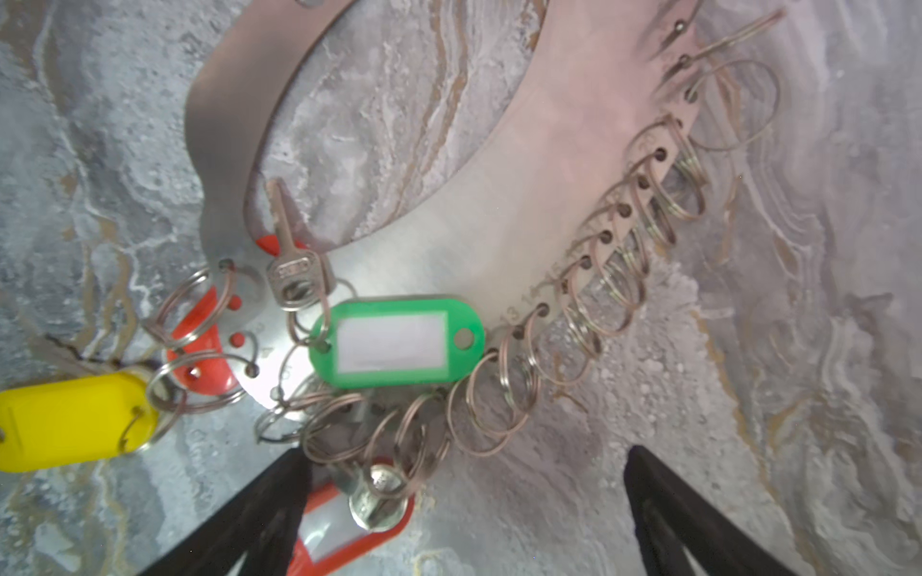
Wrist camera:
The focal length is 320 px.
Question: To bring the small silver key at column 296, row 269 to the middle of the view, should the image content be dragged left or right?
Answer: right

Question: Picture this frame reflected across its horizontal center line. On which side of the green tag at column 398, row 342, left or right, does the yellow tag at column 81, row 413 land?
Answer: left

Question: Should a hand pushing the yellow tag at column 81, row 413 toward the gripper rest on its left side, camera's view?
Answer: yes

